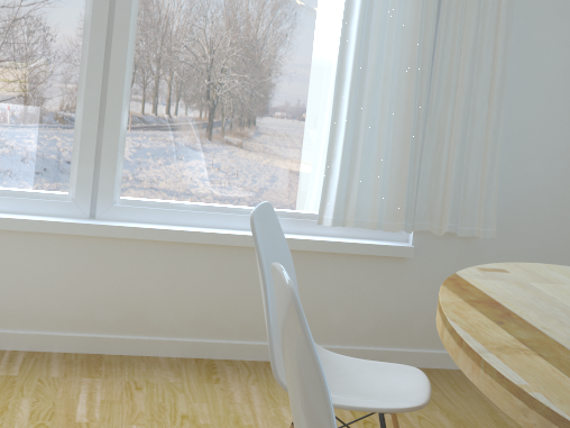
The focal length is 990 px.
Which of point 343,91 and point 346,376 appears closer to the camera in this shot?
point 346,376

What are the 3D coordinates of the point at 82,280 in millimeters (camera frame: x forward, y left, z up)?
(4133, 823, -266)

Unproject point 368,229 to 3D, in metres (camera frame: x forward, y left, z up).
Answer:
(4.36, -0.37, -0.07)

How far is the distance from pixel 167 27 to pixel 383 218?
3.94 ft

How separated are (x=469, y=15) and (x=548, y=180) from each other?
84cm

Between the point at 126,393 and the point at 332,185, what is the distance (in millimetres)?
1177

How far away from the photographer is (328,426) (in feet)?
5.45

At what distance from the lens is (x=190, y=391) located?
12.6 feet

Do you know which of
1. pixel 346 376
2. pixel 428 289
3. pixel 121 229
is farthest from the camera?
pixel 428 289

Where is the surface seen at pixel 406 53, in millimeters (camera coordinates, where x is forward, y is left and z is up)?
(4098, -509, 671)

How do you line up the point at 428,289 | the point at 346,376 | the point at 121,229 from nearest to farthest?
the point at 346,376, the point at 121,229, the point at 428,289

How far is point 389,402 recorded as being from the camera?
249 centimetres

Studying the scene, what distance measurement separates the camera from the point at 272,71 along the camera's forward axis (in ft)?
13.8

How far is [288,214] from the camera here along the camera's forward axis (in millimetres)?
4309

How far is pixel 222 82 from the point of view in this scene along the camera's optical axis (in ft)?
13.7

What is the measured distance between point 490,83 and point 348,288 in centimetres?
108

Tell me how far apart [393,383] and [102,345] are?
1843 millimetres

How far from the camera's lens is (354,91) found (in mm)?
4100

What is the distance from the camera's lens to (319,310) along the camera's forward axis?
170 inches

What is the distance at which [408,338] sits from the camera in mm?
4409

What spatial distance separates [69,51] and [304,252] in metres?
1.28

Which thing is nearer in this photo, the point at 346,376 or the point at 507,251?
the point at 346,376

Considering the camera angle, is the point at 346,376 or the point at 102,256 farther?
the point at 102,256
